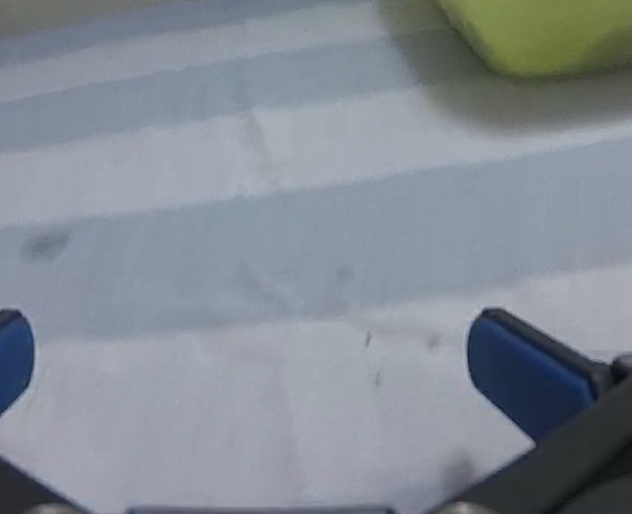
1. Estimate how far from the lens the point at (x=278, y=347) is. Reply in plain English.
The camera is 19.4 centimetres from the point at (x=278, y=347).
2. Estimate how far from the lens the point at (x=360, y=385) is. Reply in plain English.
The camera is 18.1 centimetres from the point at (x=360, y=385).
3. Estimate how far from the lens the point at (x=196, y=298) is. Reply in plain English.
The camera is 21.2 centimetres from the point at (x=196, y=298).
